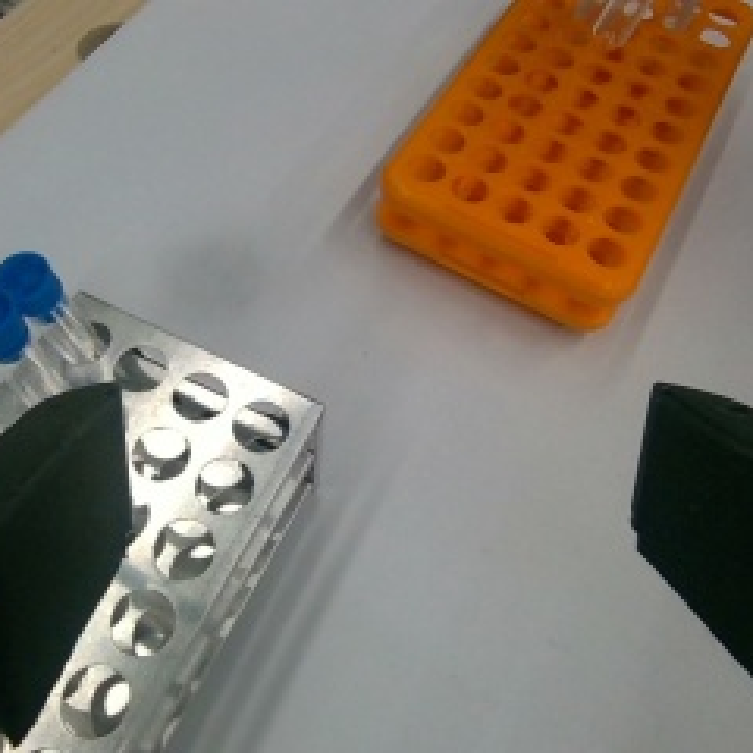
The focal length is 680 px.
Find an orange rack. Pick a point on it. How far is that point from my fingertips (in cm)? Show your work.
Where the fingertips would meet: pixel (378, 422), depth ≈ 11.4 cm
Orange rack: pixel (538, 167), depth ≈ 32.3 cm
Ahead = object depth - fingertip depth = 32.3 - 11.4 = 20.9 cm
Right of the fingertips ≈ 9.4 cm
Down from the fingertips ≈ -10.7 cm
Total distance = sqrt(ahead^2 + right^2 + down^2) = sqrt(20.9^2 + 9.4^2 + (-10.7)^2) = 25.3 cm
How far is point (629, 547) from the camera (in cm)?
28.7
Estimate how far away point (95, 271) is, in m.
0.34
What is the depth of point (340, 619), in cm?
26.8
